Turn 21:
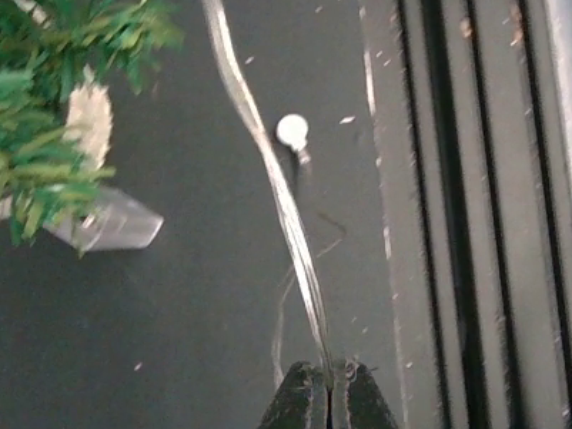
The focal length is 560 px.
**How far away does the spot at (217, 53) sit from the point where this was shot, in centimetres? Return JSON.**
{"answer_cm": 30.9}

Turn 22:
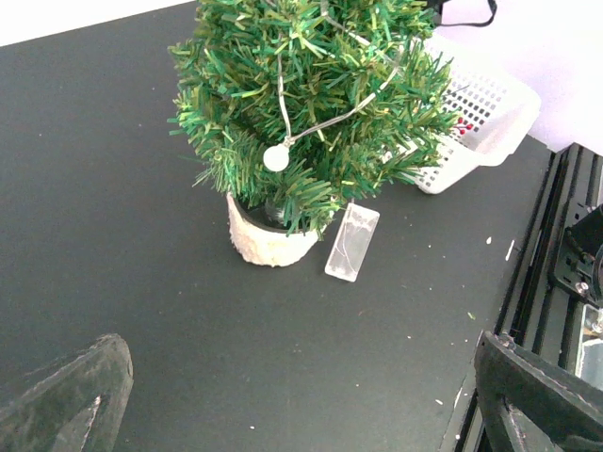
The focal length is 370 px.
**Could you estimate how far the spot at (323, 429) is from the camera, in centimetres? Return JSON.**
{"answer_cm": 30.0}

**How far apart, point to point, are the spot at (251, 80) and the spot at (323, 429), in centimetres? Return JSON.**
{"answer_cm": 26.8}

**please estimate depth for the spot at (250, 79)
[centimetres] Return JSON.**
{"answer_cm": 21.4}

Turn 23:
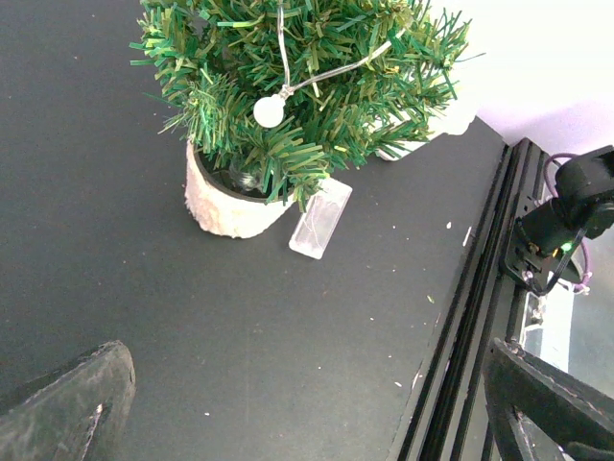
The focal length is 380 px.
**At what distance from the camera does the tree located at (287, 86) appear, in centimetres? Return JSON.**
{"answer_cm": 17.7}

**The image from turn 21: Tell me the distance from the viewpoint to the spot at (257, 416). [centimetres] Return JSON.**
{"answer_cm": 29.8}

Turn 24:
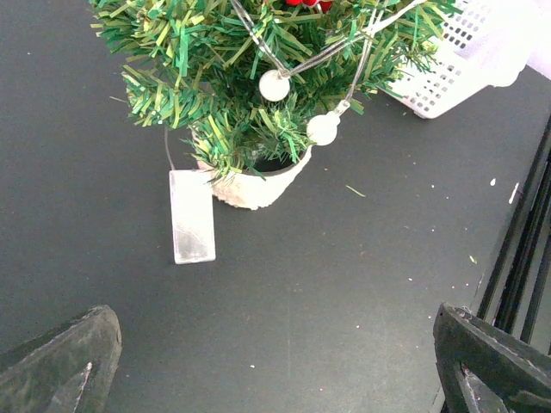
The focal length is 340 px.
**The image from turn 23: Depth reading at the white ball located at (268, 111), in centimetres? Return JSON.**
{"answer_cm": 18.9}

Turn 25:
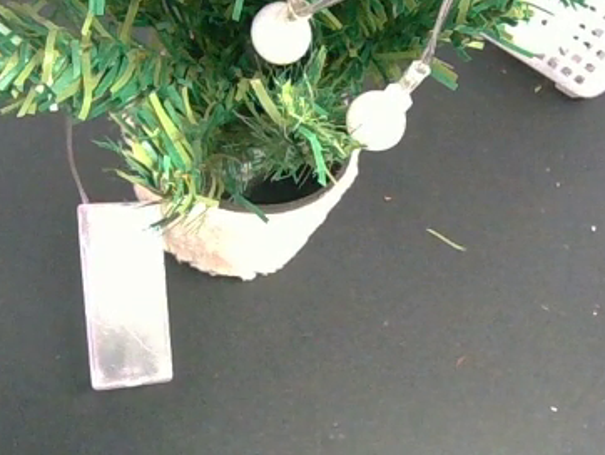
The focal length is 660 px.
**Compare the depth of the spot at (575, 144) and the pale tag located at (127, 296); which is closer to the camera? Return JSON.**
{"answer": "pale tag located at (127, 296)"}

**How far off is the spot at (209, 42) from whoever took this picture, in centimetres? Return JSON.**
{"answer_cm": 17.9}

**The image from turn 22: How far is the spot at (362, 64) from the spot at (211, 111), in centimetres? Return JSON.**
{"answer_cm": 10.5}

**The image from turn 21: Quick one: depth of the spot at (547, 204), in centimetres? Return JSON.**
{"answer_cm": 29.8}

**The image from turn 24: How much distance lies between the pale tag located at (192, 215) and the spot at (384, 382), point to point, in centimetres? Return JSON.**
{"answer_cm": 21.2}

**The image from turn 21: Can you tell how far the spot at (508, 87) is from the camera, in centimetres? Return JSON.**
{"answer_cm": 29.8}

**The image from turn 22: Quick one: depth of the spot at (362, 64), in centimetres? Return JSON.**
{"answer_cm": 17.5}

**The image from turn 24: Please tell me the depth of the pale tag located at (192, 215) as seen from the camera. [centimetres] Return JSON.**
{"answer_cm": 28.8}

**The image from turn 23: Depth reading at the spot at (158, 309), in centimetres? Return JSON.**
{"answer_cm": 28.9}

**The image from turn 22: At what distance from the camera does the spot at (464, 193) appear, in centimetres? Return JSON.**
{"answer_cm": 53.4}

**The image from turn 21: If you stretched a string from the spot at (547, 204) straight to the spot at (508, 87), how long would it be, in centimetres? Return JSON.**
{"answer_cm": 6.8}

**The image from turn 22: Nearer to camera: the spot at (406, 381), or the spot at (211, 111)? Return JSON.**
{"answer": "spot at (211, 111)"}

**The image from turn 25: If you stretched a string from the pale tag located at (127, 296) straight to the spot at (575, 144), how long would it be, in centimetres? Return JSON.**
{"answer_cm": 31.3}

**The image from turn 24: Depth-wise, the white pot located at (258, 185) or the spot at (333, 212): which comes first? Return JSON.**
{"answer": "white pot located at (258, 185)"}

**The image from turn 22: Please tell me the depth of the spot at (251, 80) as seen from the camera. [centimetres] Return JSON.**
{"answer_cm": 21.5}

